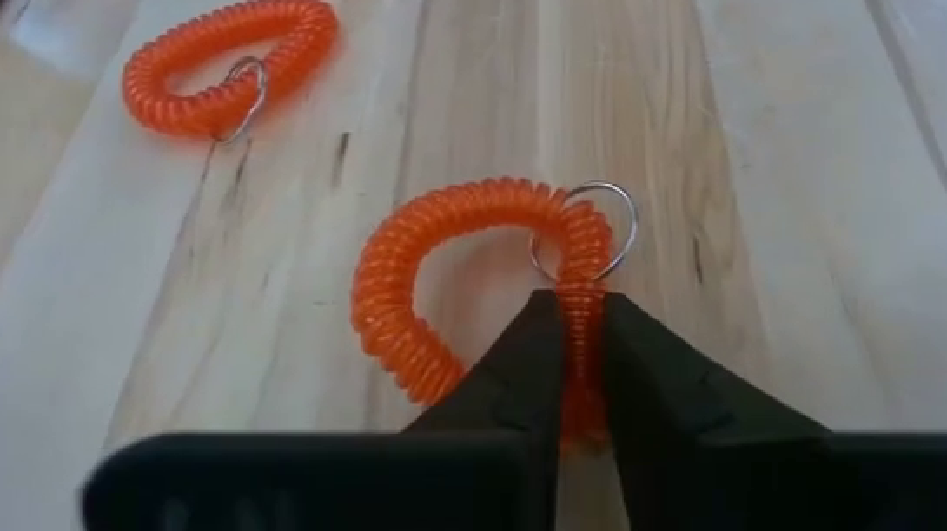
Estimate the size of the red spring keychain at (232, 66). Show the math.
True span: about 4.8 cm
Opposite edges: (139, 121), (330, 10)
Span in pixels = sqrt((330 - 139)^2 + (121 - 10)^2) = 221 px
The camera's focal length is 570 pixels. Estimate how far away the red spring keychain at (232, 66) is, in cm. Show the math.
Depth = focal length * true span / span in pixels = 570 * 4.8 / 221 = 12.4 cm
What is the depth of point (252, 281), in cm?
10.6
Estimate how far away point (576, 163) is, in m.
0.11
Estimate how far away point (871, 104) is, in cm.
10.7
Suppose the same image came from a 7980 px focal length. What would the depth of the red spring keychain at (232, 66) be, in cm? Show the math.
Depth = focal length * true span / span in pixels = 7980 * 4.8 / 221 = 173.3 cm
